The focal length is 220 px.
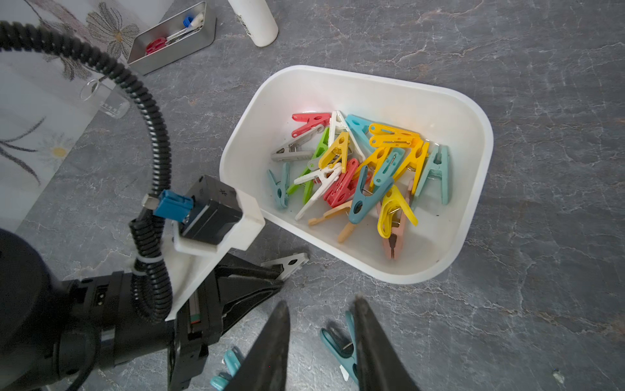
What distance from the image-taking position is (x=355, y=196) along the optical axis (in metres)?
0.224

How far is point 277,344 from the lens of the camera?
8.1 cm

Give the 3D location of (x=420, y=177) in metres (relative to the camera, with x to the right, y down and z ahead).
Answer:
(0.107, -0.012, 0.227)

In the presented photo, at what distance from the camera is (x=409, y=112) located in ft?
0.754

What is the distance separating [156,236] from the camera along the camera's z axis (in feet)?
0.428

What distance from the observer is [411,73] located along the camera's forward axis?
0.286m

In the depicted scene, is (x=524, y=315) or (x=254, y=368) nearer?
(x=254, y=368)

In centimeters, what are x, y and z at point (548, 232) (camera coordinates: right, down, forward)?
(20.3, 3.5, 19.3)

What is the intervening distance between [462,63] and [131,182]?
1.766 ft

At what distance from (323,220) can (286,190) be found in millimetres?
60

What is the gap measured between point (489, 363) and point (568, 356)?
53 mm

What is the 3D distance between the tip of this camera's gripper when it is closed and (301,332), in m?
0.160

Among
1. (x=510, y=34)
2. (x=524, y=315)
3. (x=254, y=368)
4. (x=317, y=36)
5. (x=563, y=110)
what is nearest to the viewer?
(x=254, y=368)

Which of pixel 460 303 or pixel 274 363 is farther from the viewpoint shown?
pixel 460 303

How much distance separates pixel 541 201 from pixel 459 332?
133 mm

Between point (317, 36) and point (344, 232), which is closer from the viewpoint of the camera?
point (344, 232)

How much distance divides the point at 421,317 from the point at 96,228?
0.513m

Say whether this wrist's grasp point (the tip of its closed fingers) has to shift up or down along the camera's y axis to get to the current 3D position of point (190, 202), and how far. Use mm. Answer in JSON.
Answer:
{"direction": "up", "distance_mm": 43}

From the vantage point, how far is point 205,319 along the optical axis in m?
0.157

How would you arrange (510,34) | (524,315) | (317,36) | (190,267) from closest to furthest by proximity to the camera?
1. (190,267)
2. (524,315)
3. (510,34)
4. (317,36)

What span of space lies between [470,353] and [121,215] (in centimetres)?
50.4

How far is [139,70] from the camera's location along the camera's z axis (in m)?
0.488

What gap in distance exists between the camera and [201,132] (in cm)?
37.7

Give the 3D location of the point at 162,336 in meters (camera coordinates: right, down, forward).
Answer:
(-0.111, 0.099, 0.159)

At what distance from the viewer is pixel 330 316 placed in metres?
0.225

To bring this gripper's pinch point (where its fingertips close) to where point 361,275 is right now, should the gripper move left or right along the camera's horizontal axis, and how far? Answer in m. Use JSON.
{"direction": "right", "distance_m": 0.046}

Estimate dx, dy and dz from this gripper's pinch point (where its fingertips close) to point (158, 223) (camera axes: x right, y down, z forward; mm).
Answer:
(-95, -32, 36)
